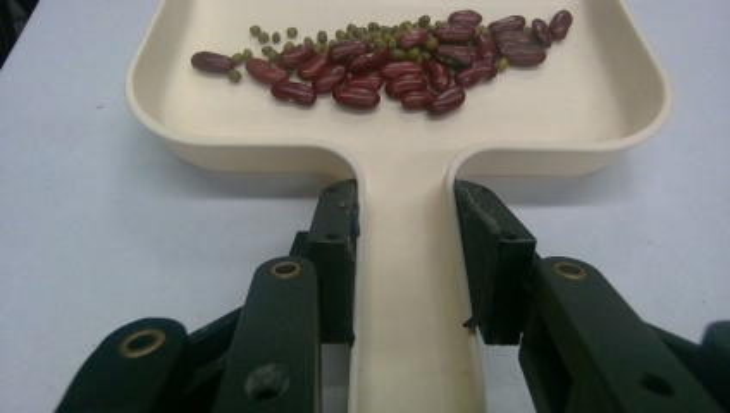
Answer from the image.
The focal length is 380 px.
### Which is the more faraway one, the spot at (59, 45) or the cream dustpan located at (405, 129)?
the spot at (59, 45)

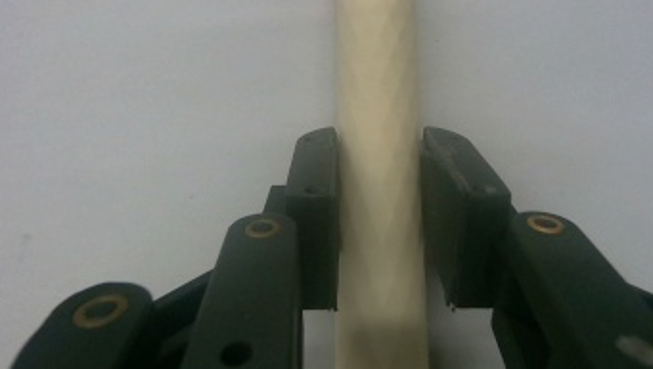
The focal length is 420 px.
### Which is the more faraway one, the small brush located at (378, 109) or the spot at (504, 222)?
the small brush located at (378, 109)

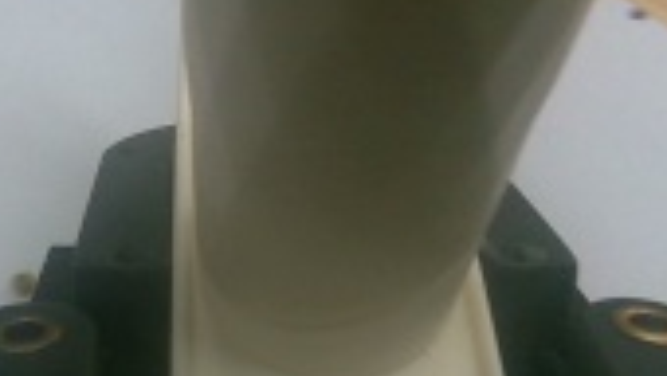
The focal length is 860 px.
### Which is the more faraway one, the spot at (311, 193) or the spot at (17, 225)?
the spot at (17, 225)

